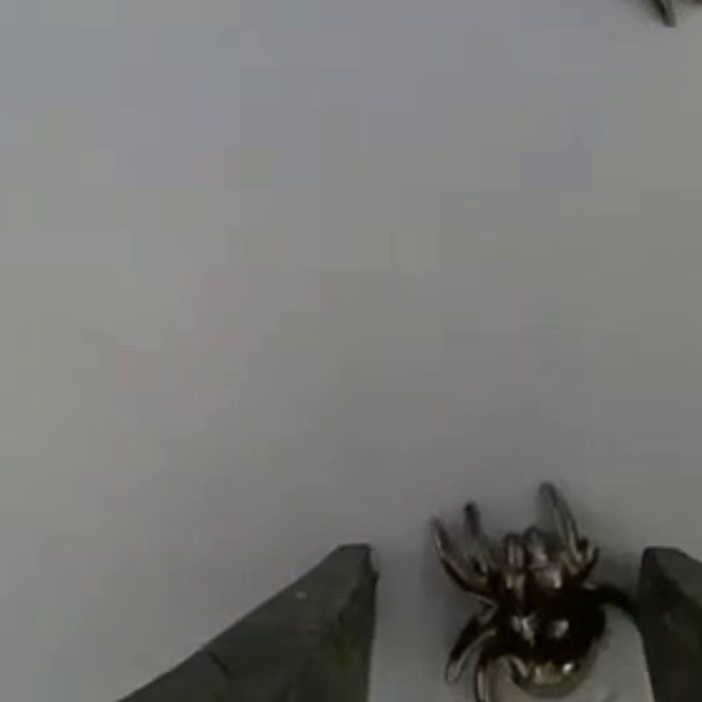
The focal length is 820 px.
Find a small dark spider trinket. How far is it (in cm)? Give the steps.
Position in the image: (537, 627)
Edge pixels: (468, 505), (565, 693)
Apparent size = √((565 - 468)² + (693 - 505)²) = 212 px
Physical size ≈ 2.8 cm
Depth = focal length × physical size / apparent size = 820 × 2.8 / 212 = 10.8 cm
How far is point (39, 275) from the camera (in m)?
0.107
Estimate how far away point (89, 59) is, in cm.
10.7
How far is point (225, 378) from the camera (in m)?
0.108
